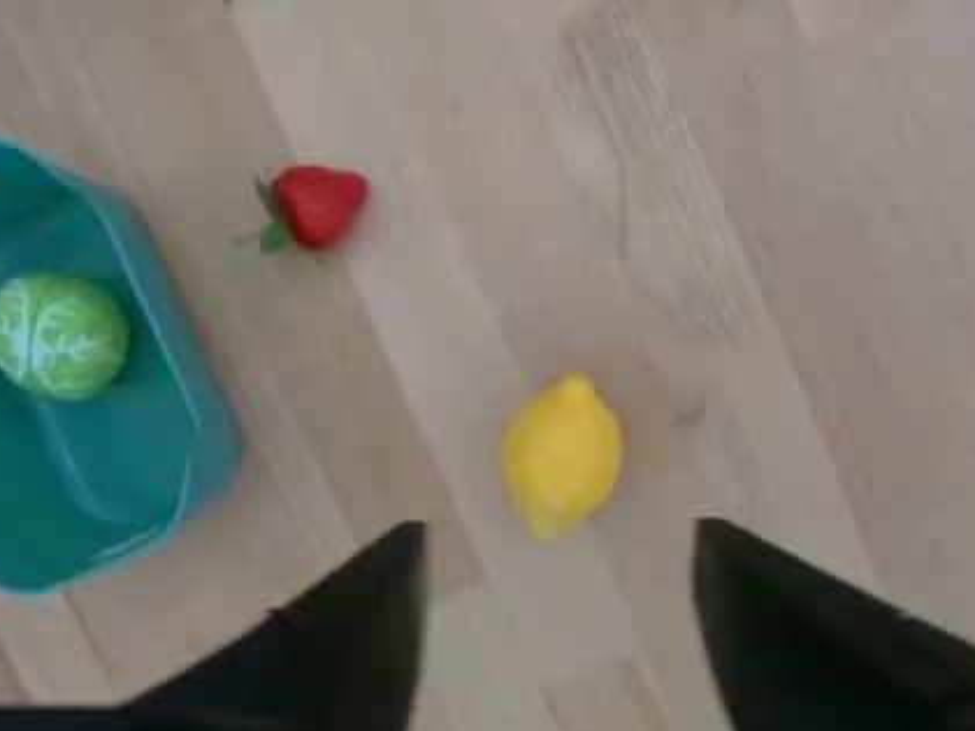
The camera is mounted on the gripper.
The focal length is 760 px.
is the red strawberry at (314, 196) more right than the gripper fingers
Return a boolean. False
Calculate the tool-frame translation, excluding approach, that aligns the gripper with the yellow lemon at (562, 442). Right 0.6 in; down 1.7 in
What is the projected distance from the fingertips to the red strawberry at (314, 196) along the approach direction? 7.4 in
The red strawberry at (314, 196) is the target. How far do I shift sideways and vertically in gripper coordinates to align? Left 2.9 in; up 1.4 in
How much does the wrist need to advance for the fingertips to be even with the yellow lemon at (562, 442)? 5.8 in
